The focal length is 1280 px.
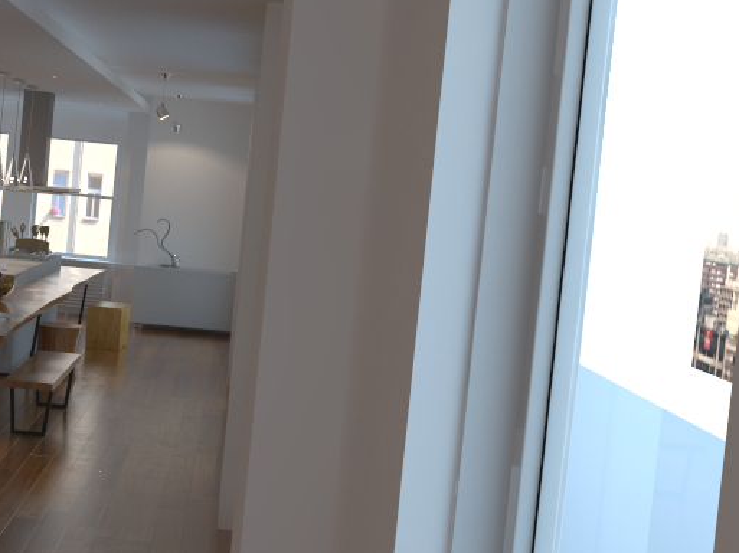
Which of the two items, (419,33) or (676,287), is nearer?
(676,287)

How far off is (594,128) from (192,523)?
5.81 m

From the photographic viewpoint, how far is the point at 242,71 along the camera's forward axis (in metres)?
10.4

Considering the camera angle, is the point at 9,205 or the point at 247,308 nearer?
the point at 247,308

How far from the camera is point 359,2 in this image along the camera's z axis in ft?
5.82

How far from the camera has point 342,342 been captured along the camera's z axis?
1.81m

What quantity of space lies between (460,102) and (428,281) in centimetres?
17

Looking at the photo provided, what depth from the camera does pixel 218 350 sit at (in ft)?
44.2

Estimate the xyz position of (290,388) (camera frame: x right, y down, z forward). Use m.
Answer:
(-0.11, 0.16, 1.80)

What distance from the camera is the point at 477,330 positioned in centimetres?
119

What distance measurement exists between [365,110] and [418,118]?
1.58ft

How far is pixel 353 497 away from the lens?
1582 mm

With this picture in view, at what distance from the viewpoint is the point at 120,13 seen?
7352mm

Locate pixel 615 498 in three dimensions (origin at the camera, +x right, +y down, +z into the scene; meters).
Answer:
(0.18, 0.16, 0.95)

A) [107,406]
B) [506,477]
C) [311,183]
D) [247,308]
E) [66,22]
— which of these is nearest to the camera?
[506,477]

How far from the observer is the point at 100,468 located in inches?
298

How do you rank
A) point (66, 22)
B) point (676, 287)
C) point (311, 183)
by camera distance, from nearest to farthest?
1. point (676, 287)
2. point (311, 183)
3. point (66, 22)

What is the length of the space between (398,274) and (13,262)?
11.0m

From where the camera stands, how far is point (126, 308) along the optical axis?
1294 cm

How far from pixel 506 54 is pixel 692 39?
1.03 feet

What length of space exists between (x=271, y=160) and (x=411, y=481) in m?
1.09

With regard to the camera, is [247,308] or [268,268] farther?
[247,308]

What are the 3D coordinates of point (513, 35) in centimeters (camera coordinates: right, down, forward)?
(13, -22, 117)
